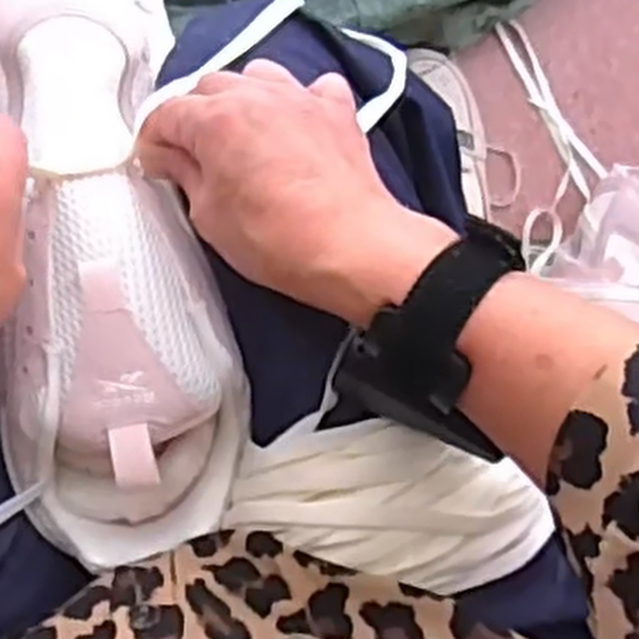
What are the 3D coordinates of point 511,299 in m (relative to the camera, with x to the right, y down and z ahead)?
(0.059, -0.007, 0.314)

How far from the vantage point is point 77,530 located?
421 millimetres

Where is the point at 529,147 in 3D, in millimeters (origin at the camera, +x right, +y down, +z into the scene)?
(188, -155, 896)

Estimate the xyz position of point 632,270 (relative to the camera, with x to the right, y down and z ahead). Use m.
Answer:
(0.238, -0.038, 0.770)

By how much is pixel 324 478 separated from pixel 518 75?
0.59 m

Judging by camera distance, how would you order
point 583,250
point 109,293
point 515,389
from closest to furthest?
1. point 515,389
2. point 109,293
3. point 583,250

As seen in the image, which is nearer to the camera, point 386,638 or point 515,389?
point 515,389

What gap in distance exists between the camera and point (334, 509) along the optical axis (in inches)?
15.67

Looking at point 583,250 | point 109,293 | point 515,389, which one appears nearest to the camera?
point 515,389

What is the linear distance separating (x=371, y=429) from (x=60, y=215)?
147mm

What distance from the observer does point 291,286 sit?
0.34m

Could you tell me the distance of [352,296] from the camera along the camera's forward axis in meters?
0.33

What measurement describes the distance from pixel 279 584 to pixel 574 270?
492mm

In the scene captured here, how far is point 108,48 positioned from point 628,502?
0.27 m

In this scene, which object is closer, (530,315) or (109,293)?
(530,315)

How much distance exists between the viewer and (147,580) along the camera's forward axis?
15.18 inches

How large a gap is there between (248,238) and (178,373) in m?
0.07

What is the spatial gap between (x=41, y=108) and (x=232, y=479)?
175mm

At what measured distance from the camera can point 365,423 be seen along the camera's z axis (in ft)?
1.31

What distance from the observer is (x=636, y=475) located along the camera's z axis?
283 millimetres

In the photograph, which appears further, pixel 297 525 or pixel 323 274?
pixel 297 525

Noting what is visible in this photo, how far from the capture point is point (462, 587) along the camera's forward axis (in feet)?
1.33

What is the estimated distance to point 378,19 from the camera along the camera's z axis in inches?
30.72
